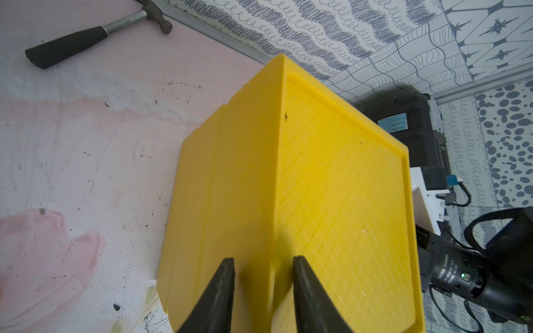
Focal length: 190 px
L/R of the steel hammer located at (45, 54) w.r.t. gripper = Left.
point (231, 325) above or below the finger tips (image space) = Below.
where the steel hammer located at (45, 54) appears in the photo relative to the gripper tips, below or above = Above.
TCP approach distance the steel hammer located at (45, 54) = 16.6 cm.
